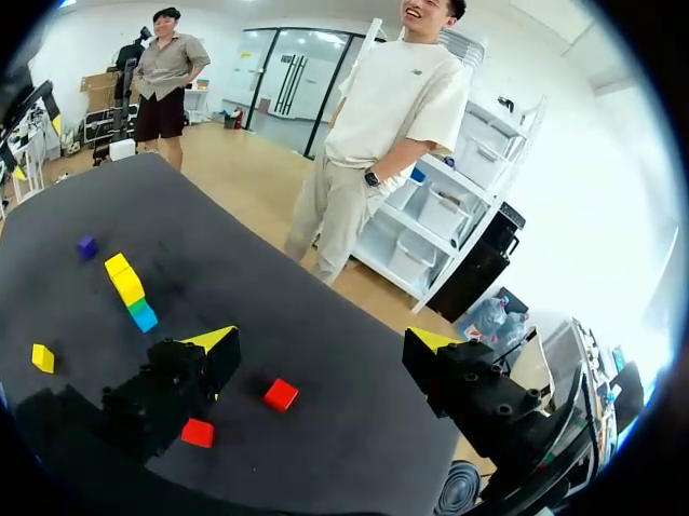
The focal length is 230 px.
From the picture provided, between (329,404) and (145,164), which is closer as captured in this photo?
(329,404)

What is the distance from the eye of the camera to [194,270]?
32.9 cm

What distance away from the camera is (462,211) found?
3.970 ft

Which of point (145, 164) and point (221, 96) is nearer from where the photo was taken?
point (145, 164)

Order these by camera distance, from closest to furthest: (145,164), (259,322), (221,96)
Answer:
(259,322)
(145,164)
(221,96)

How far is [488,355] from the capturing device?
0.225 feet

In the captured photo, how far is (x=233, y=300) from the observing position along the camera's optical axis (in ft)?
1.066

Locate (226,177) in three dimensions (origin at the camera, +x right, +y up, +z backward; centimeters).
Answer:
(-119.5, 81.8, -199.6)

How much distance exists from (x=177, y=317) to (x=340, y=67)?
11.298ft

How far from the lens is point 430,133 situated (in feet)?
1.920

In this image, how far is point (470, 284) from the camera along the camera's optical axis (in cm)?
148.1

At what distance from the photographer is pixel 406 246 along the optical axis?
155.6 centimetres

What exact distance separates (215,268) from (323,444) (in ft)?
1.071

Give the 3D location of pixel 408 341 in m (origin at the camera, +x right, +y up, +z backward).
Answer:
(0.034, -0.044, -0.111)

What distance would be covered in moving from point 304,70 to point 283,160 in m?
1.543

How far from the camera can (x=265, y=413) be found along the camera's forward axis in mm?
221

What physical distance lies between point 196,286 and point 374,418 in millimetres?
340
